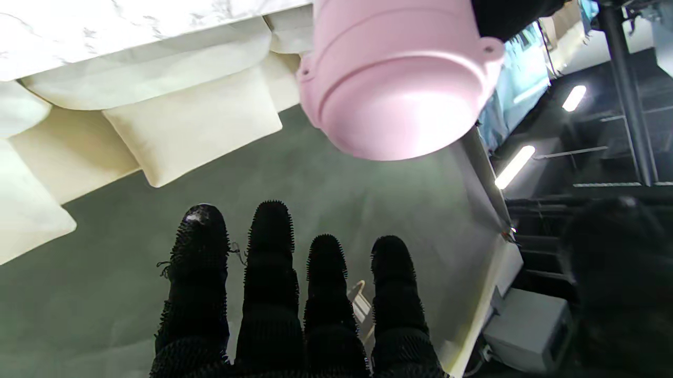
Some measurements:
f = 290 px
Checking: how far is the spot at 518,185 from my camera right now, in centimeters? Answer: ~340.1 centimeters
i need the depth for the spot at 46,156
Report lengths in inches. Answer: ~16.3 inches
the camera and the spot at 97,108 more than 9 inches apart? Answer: yes
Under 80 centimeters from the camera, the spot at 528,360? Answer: no
